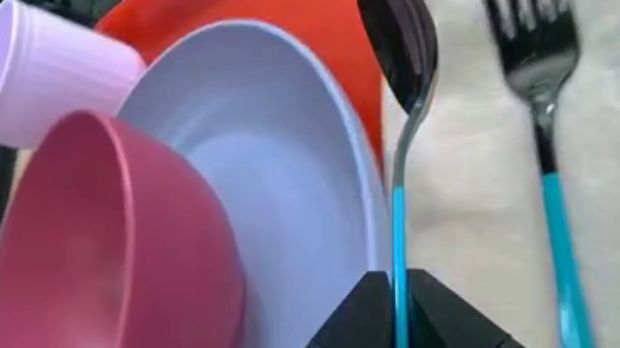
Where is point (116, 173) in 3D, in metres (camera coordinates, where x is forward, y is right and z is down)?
(0.256, -0.089, 0.000)

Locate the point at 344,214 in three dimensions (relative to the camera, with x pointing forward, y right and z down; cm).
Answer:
(22.2, 1.4, 1.7)

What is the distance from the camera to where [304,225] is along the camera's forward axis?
0.780 feet

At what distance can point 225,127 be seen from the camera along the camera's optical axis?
0.295m

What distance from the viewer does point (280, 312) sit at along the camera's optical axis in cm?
23.6

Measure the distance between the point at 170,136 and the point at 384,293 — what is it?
10.11 inches

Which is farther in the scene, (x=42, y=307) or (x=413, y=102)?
(x=42, y=307)

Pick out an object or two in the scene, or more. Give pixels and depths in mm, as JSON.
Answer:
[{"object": "spoon", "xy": [392, 20], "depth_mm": 141}, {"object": "teal-handled fork", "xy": [530, 12], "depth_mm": 175}]

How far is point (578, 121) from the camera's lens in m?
0.158

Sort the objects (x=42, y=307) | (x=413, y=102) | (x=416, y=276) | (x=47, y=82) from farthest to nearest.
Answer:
(x=47, y=82) → (x=42, y=307) → (x=413, y=102) → (x=416, y=276)

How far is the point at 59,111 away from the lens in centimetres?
33.7

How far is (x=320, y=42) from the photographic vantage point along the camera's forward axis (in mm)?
264

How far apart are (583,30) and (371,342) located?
13.5 centimetres

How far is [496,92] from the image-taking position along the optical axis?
0.180 meters

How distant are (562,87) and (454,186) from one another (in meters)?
0.046

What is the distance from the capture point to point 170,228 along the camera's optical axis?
0.610 ft

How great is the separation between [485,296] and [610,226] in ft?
0.143

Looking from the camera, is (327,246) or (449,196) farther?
(327,246)
